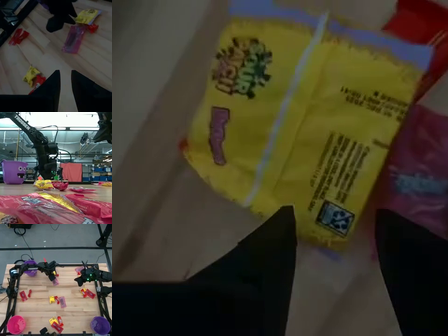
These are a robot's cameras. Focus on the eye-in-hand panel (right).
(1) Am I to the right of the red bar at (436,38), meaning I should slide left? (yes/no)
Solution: no
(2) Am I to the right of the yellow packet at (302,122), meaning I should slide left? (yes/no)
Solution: yes
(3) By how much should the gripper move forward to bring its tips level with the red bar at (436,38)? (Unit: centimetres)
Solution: 2.2 centimetres
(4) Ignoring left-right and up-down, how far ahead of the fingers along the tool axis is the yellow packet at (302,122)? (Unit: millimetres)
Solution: 9 millimetres
